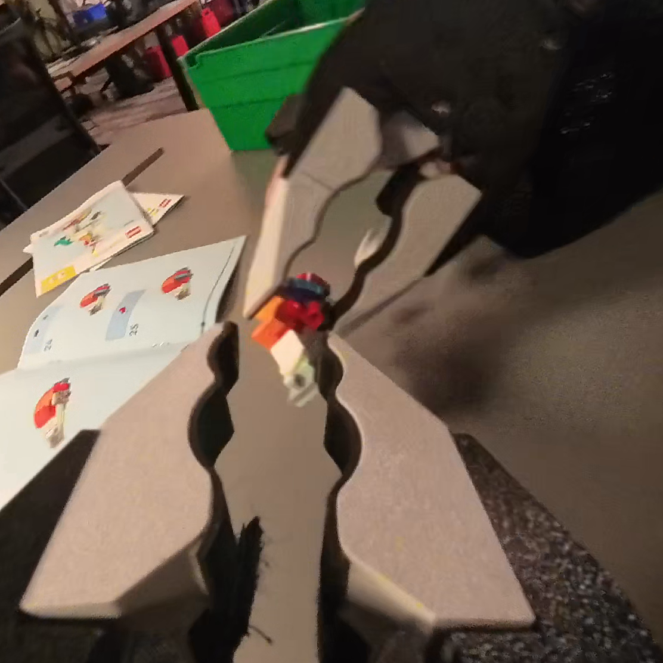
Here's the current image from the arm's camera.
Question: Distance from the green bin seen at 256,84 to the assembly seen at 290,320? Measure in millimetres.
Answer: I get 362 mm.

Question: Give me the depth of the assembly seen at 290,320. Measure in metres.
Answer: That's 0.211 m.

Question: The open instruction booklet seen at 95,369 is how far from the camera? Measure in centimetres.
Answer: Around 29.8 cm.

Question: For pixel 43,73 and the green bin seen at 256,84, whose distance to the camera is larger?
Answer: Probably pixel 43,73.

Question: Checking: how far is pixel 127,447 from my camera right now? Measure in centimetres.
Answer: It's roughly 8.4 cm from the lens.

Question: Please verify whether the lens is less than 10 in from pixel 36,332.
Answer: No

